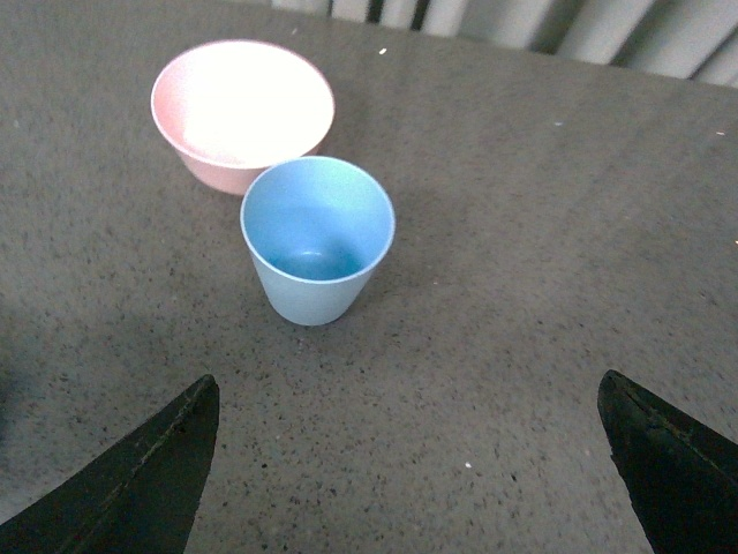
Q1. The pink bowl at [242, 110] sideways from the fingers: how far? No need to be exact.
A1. The sideways correction needed to align the end effector with the pink bowl at [242, 110] is 11 centimeters to the left.

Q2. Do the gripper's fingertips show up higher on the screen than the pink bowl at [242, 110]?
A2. No.

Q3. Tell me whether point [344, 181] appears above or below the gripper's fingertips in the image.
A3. Point [344, 181] appears above the gripper's fingertips in the image.

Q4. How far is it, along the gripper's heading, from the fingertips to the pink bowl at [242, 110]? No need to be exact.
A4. Looking down the gripper's axis, the fingertips are behind the pink bowl at [242, 110] by 30 centimeters.

